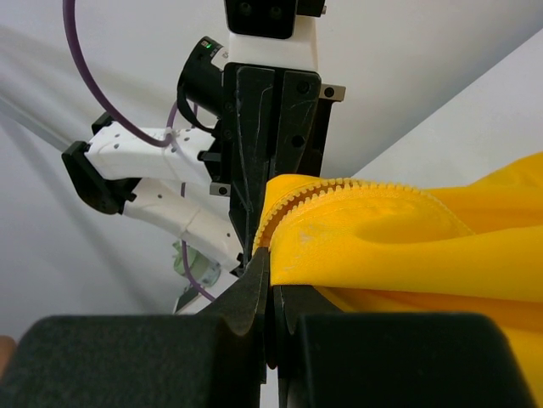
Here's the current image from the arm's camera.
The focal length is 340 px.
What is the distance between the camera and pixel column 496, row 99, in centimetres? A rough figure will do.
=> roughly 56 cm
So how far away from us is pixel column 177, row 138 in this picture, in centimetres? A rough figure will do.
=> roughly 39 cm
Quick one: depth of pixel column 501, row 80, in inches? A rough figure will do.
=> roughly 23 in
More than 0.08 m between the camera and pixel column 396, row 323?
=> no
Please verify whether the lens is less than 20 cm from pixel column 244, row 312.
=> yes
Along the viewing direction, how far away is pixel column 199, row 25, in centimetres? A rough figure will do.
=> roughly 67 cm
